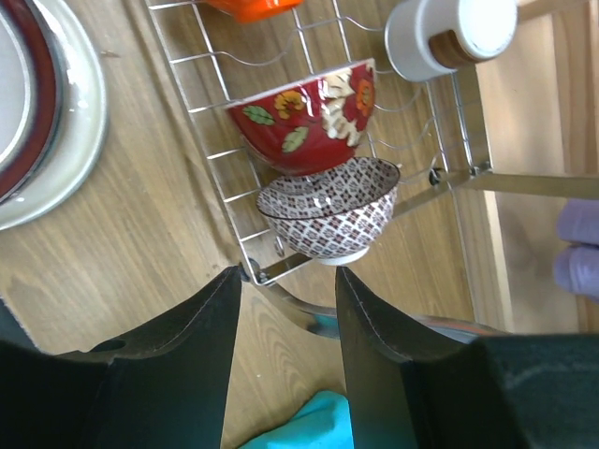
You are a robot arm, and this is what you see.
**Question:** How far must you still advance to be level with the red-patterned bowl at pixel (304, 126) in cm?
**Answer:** 11.8

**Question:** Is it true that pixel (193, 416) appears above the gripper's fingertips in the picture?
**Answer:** no

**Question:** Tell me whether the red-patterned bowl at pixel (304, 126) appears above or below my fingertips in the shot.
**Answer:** above

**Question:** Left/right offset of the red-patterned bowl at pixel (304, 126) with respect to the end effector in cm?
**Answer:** 0.9 right

